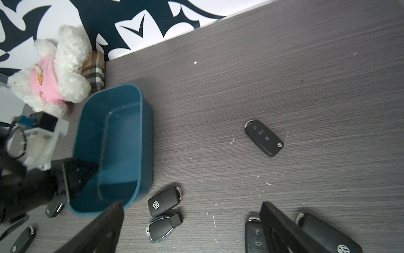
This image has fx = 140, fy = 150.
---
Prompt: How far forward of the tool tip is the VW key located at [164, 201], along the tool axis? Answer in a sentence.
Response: In the pointing direction, the distance still to close between the jaws and the VW key located at [164, 201] is 12.0 centimetres.

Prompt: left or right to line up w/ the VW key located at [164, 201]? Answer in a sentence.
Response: Compared with the jaws, the VW key located at [164, 201] is off to the left.

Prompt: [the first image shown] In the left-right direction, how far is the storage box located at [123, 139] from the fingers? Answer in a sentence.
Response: The horizontal offset in the image from the tool tip to the storage box located at [123, 139] is 18.8 centimetres to the left.

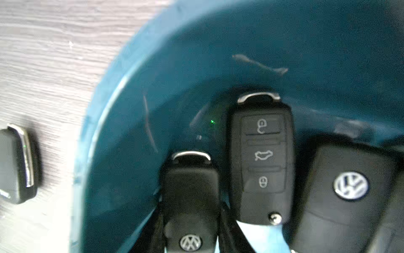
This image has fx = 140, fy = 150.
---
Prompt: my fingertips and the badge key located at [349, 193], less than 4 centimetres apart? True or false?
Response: false

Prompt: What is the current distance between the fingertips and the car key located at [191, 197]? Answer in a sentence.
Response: Right now, the car key located at [191, 197] is 2.8 centimetres from the gripper tips.

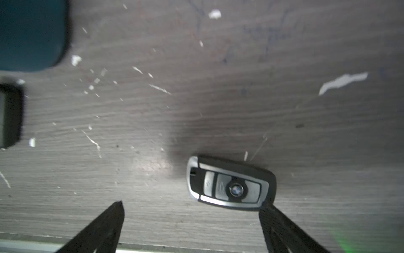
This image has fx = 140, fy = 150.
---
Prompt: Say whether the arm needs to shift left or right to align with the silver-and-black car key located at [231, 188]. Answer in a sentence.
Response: Relative to my fingers, the silver-and-black car key located at [231, 188] is on my right.

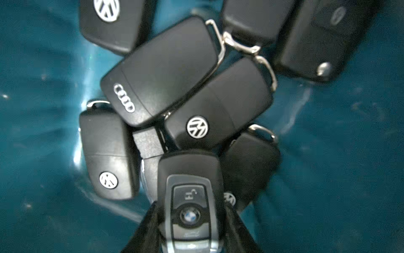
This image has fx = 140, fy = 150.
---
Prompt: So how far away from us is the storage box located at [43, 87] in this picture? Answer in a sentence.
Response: Relative to the camera, the storage box located at [43, 87] sits at a depth of 8.1 centimetres.

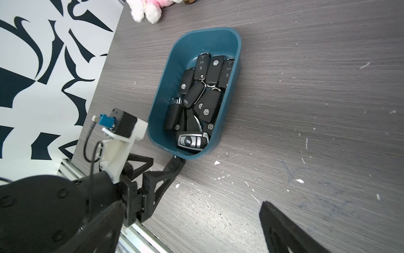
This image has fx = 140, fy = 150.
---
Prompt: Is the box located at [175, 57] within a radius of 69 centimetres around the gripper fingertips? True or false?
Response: true

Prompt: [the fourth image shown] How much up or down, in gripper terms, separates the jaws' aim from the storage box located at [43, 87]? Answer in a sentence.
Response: The gripper-frame vertical offset from the gripper line to the storage box located at [43, 87] comes out to 7.1 centimetres up.

